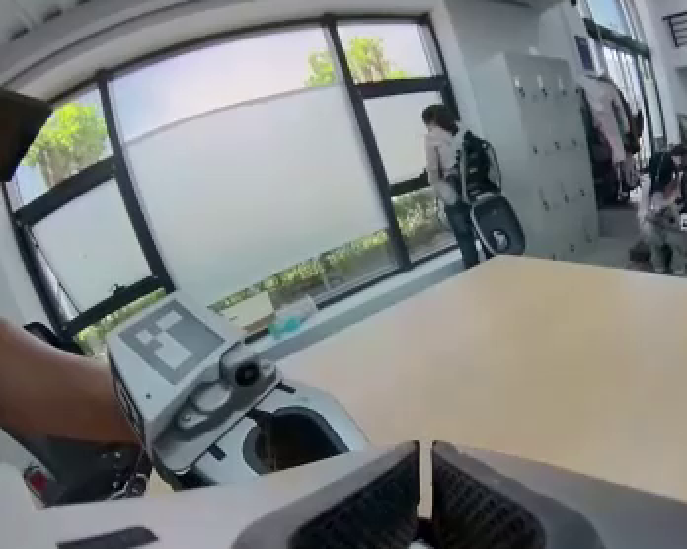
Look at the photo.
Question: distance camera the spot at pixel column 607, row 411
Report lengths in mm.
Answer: 220 mm, roughly.

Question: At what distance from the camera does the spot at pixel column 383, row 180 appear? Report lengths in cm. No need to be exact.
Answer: Its depth is about 231 cm.

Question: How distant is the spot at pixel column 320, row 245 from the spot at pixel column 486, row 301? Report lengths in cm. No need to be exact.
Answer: It's about 183 cm.

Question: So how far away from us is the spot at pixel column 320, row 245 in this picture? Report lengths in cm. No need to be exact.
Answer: Maybe 233 cm.

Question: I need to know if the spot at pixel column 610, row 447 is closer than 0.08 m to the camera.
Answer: no

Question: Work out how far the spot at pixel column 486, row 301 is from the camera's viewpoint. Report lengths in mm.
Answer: Estimated at 586 mm.

